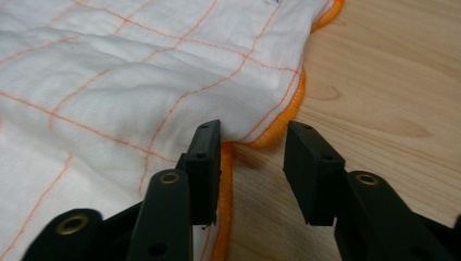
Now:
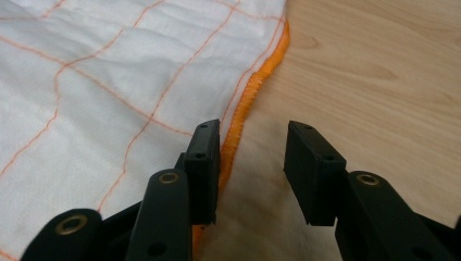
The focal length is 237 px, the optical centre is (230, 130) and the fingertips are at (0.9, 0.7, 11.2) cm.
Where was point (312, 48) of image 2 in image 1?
[332, 100]
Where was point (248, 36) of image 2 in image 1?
[261, 87]
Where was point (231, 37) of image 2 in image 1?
[242, 85]
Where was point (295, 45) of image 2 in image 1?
[313, 96]
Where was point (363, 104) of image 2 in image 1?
[391, 169]
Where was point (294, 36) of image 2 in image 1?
[312, 85]
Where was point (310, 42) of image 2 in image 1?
[330, 93]
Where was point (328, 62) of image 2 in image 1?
[351, 116]
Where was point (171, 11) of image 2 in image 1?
[180, 56]
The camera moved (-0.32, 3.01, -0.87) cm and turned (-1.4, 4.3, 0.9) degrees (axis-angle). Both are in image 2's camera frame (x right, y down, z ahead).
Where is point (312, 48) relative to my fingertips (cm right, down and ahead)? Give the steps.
In image 1: (332, 100)
Lens distortion: small
Corrected for the turn = (332, 100) rotated by (1.4, -4.3, -0.9) degrees = (311, 94)
Disparity in y = 94 − 48 = 46 px
Pixels from centre = 94 − 130 = -36 px
Depth = (focal length × move down − pixels from centre × move ahead) / disparity = (237 × 3.01 − (-36) × (-0.87)) / 46 = (713.37 − 31.32) / 46 = 682.05 / 46 = 14.8 cm
Right of the camera = (x − centre x) × depth / focal length = (312 − 230) × 14.8 / 237 = 5.1 cm
Down from the camera = (y − centre y) × depth / focal length = (48 − 130) × 14.8 / 237 = -5.1 cm
Offset = (right, down, depth) − fingertips = (5.1, -5.1, 14.8) − (0.9, 0.7, 11.2) = (4.2, -5.8, 3.6) cm
Between the fingers? no
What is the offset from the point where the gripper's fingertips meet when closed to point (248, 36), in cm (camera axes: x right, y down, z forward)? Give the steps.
In image 1: (261, 87)
Lens distortion: small
Corrected for the turn = (261, 87) rotated by (1.4, -4.3, -0.9) degrees = (242, 81)
Disparity in y = 81 − 36 = 45 px
Pixels from centre = 81 − 130 = -49 px
Depth = (focal length × move down − pixels from centre × move ahead) / disparity = (237 × 3.01 − (-49) × (-0.87)) / 45 = (713.37 − 42.63) / 45 = 670.74 / 45 = 14.9 cm
Right of the camera = (x − centre x) × depth / focal length = (248 − 230) × 14.9 / 237 = 1.1 cm
Down from the camera = (y − centre y) × depth / focal length = (36 − 130) × 14.9 / 237 = -5.9 cm
Offset = (right, down, depth) − fingertips = (1.1, -5.9, 14.9) − (0.9, 0.7, 11.2) = (0.2, -6.6, 3.7) cm
Between the fingers? no
